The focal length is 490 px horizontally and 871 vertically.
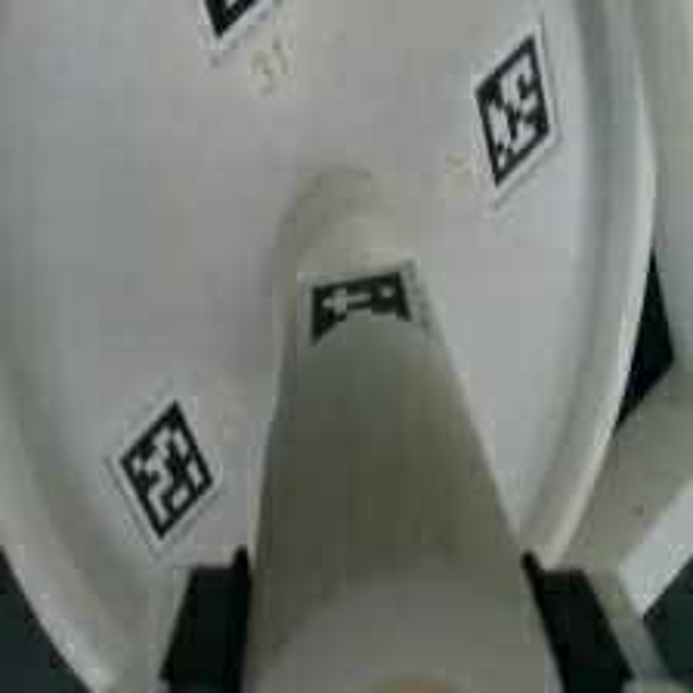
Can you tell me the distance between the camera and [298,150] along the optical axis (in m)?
0.14

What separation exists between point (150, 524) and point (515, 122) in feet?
0.45

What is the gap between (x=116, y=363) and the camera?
145mm

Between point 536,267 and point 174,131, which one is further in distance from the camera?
point 536,267

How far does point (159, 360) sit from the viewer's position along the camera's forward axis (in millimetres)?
147

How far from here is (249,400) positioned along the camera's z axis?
6.18 inches

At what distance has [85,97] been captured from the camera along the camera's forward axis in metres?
0.13

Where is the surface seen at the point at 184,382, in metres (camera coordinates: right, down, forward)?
(-0.052, 0.007, 0.151)

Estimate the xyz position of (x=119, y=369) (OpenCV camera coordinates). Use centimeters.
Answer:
(-6.9, 0.5, 14.5)

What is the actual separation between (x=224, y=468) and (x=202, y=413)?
0.01 meters

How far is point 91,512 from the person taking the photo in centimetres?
15.2

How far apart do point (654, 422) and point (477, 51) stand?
113mm

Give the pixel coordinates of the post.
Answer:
(378, 465)

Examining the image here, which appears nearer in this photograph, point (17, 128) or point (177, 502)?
point (17, 128)

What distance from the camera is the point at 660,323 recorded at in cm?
19.1

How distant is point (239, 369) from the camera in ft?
0.51
